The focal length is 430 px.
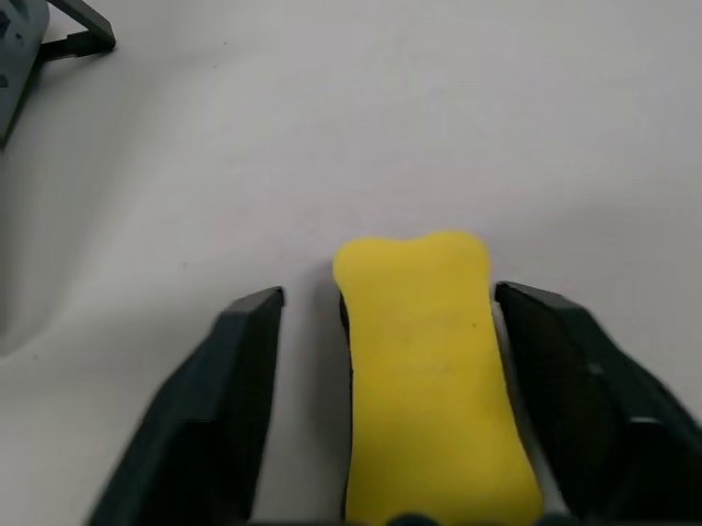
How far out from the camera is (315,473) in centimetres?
9.3

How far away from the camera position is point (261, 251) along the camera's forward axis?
0.416 ft

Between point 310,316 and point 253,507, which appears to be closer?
point 253,507

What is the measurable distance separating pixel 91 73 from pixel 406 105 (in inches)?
6.06

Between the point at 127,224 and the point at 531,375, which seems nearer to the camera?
the point at 531,375

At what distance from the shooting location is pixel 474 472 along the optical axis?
79 mm

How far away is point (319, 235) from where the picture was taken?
129mm

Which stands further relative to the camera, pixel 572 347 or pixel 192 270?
pixel 192 270

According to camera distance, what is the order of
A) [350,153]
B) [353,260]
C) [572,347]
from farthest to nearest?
[350,153] → [353,260] → [572,347]

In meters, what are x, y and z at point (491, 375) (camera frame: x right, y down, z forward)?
(0.030, 0.023, 0.089)

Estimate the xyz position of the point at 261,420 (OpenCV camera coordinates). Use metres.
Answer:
(-0.016, 0.031, 0.083)

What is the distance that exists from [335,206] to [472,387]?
7.0 centimetres

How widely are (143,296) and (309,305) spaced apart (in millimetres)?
48

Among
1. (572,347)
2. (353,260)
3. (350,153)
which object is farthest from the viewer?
(350,153)

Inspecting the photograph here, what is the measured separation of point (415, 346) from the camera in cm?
9.3

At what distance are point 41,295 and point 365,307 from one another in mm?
97

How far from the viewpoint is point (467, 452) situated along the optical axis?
8.1cm

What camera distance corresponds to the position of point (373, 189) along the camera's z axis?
13.8cm

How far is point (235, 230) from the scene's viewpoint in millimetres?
132

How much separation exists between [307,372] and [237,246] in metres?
0.045

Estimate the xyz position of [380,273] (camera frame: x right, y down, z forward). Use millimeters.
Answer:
(8, 3, 102)

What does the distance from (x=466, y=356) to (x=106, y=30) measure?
0.722 ft

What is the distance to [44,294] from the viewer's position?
12.5 cm
